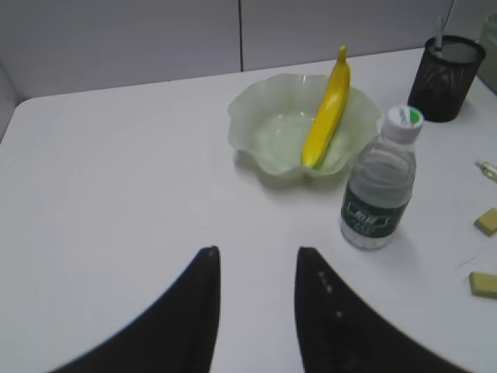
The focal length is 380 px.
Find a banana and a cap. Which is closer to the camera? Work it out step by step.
Banana: at (331, 106), depth ≈ 54.7 cm
Cap: at (402, 124), depth ≈ 33.3 cm
Comparison: 33.3 < 54.7
Closer to the camera: cap
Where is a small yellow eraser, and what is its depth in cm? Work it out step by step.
Pixel: (484, 283)
Edges: (481, 296), (484, 274)
Size in pixels = sqrt((484 - 481)^2 + (296 - 274)^2) = 22 px
True size ≈ 2.3 cm
Distance from the camera = focal length * true size / size in pixels = 380 * 2.3 / 22 = 39.7 cm
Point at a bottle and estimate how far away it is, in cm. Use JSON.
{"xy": [378, 192], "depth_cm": 37.4}
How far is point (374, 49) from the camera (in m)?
0.741
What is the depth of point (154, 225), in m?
0.472
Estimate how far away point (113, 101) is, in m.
0.658
